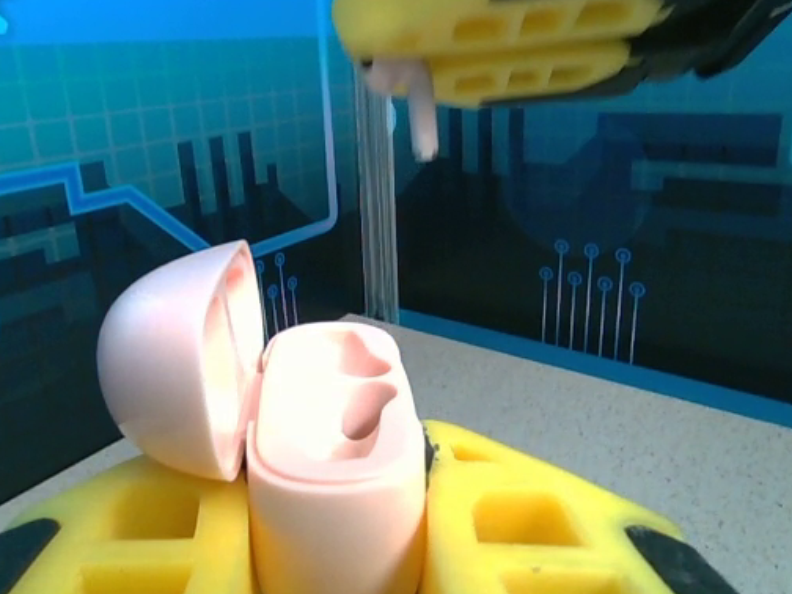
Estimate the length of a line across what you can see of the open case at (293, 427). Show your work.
Actual size ≈ 4.5 cm
Endpoints: (159, 268), (419, 577)
Size in pixels = √((419 − 159)² + (577 − 268)²) = 404 px
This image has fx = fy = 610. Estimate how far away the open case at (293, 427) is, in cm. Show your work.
Depth = focal length × actual size / size in pixels = 610 × 4.5 / 404 = 6.8 cm
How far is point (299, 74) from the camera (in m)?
0.789
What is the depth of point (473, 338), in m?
0.845
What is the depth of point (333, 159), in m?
0.859
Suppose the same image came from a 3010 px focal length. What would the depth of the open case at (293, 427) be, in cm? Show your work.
Depth = focal length × actual size / size in pixels = 3010 × 4.5 / 404 = 33.5 cm
